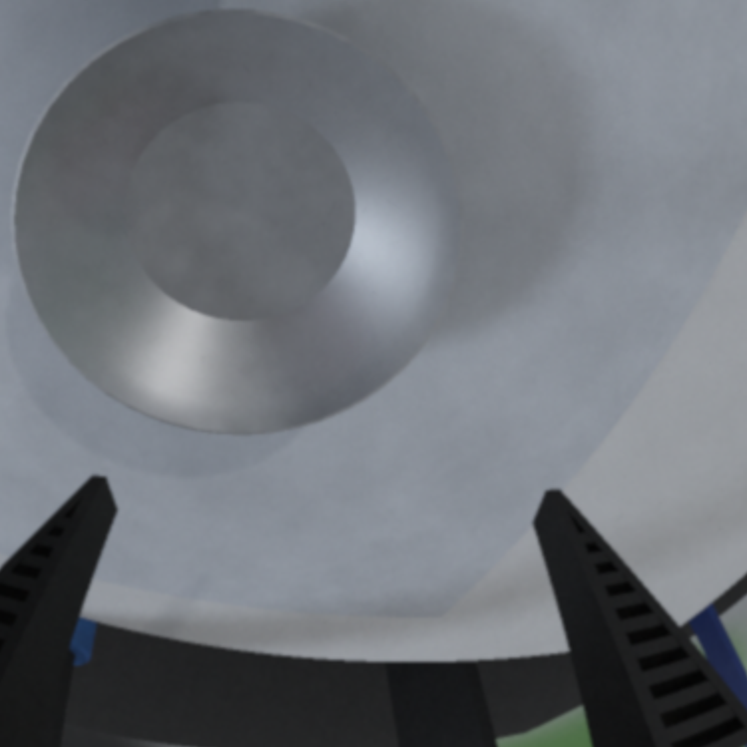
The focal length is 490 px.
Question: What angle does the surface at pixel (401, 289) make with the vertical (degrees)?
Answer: ~38°

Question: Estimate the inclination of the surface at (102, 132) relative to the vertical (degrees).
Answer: ~41°

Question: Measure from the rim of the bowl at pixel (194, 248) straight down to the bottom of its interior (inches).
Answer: ~1.3 inches

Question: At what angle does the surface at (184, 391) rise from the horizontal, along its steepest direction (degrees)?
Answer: ~54°

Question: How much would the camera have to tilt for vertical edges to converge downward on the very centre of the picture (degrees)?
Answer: ~38°

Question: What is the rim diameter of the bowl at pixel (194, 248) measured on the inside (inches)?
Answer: ~5.1 inches

